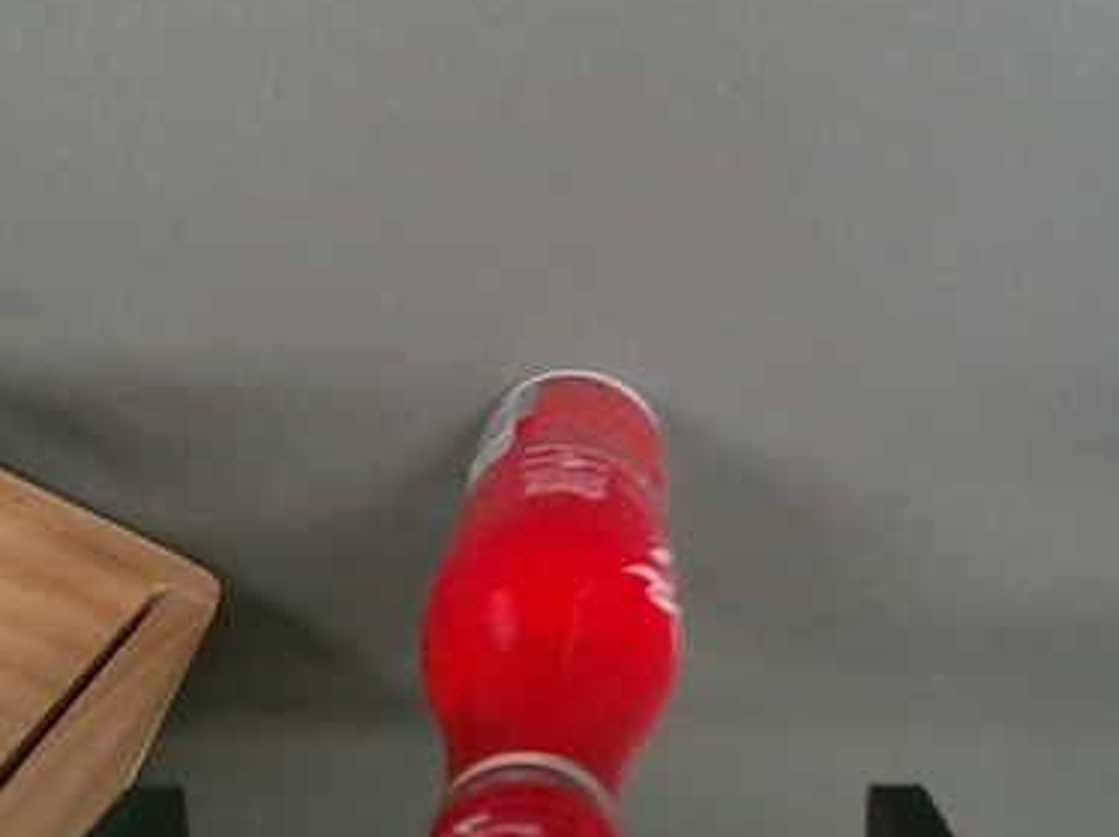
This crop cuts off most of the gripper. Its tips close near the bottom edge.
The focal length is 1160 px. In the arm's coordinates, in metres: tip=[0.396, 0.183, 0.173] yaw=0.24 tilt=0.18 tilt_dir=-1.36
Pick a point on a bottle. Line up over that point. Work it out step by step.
Bottle: at (550, 637)
Going straight down, the gripper lands at: (534, 620)
Offset right in the picture ≈ 0.002 m
Offset up in the picture ≈ -0.003 m
Picture right, in the arm's axes = (cos(yaw), sin(yaw)) = (cos(0.24), sin(0.24)) = (0.971, 0.238)
Picture up, in the arm's axes = (-sin(yaw), cos(yaw)) = (-0.238, 0.971)
Move = offset right × picture right + offset up × picture up = 0.002 × (0.971, 0.238) + (-0.003) × (-0.238, 0.971) = (0.003, -0.002) m
Goal = tip + move = (0.396, 0.183) + (0.003, -0.002) = (0.399, 0.181) m
Distance to move = √(0.003² + (-0.002)²) = 0.004 m
Lined up before the move (within 0.02 m)? 0.004 < 0.02, so yes
